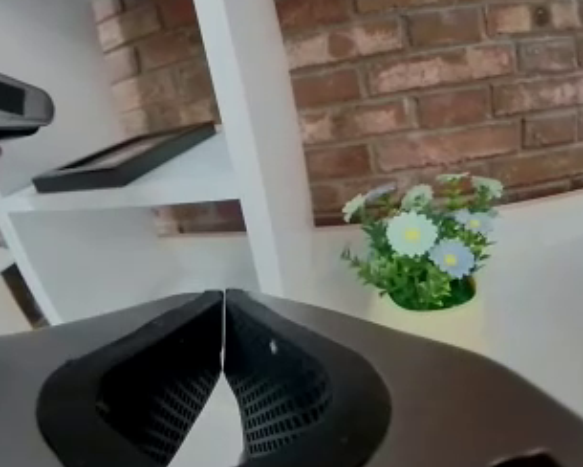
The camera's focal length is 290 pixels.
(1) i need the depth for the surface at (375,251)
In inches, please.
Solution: The surface at (375,251) sits about 11.9 in away.
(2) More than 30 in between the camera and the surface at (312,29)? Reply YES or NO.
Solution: NO
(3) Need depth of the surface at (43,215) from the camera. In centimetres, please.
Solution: Around 24.4 cm.
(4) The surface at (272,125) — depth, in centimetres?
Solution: Close to 18.7 cm.
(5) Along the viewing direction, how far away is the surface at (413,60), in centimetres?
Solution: The camera is 35.6 cm from the surface at (413,60).
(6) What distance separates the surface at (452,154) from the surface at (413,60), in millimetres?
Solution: Around 154 mm.
